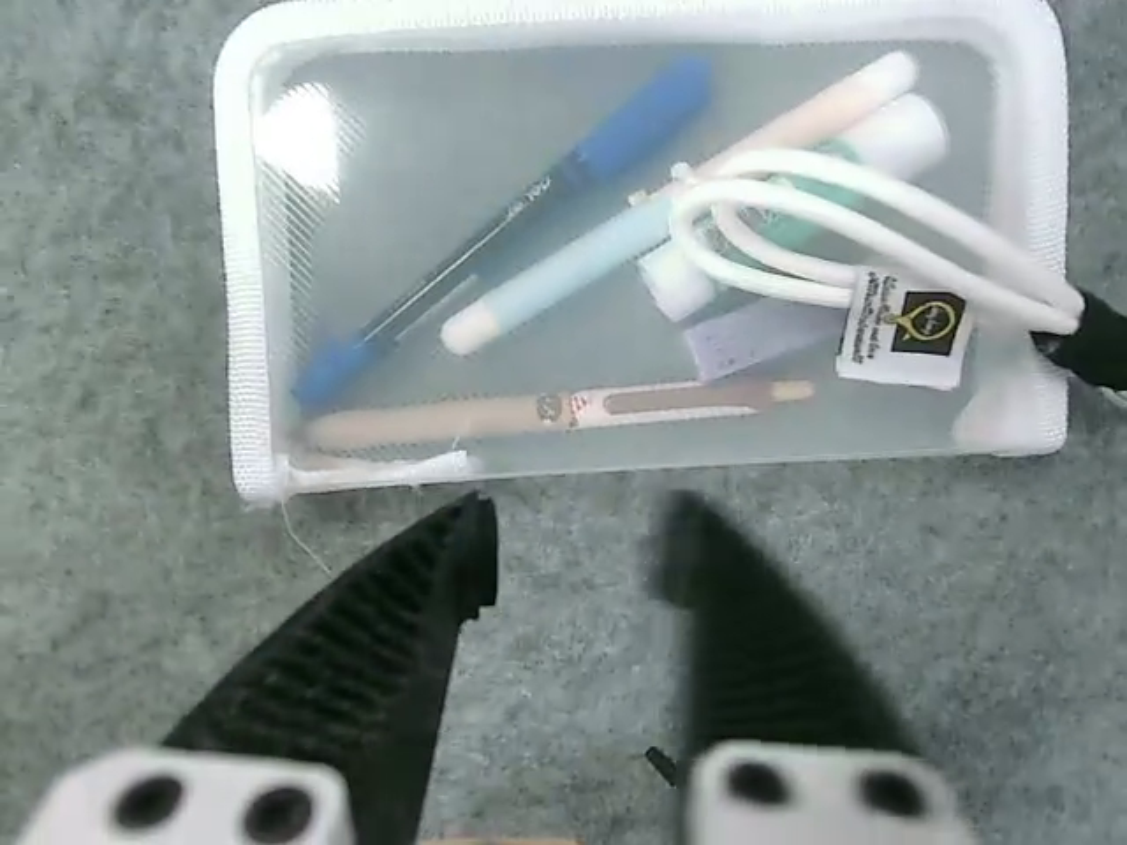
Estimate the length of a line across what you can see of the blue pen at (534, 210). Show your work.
Actual span ≈ 14.6 cm
Endpoints: (299, 401), (710, 69)
Apparent span = √((710 − 299)² + (401 − 69)²) = 528 px
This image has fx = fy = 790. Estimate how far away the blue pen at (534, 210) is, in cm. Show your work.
Depth = focal length × actual span ÷ apparent span = 790 × 14.6 ÷ 528 = 21.8 cm
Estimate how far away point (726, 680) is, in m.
0.092
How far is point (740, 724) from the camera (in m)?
0.085
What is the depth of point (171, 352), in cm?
22.3
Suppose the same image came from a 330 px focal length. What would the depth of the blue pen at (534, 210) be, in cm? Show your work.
Depth = focal length × actual span ÷ apparent span = 330 × 14.6 ÷ 528 = 9.1 cm
